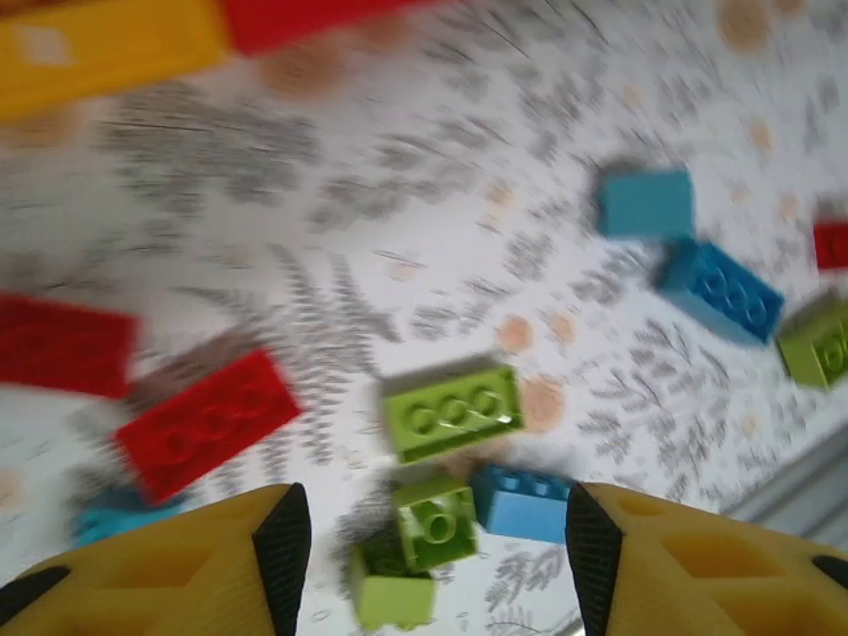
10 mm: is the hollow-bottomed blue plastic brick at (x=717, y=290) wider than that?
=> Yes
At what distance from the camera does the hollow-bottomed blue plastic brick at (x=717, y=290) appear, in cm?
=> Approximately 27 cm
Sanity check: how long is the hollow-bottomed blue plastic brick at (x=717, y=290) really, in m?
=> Approximately 0.07 m
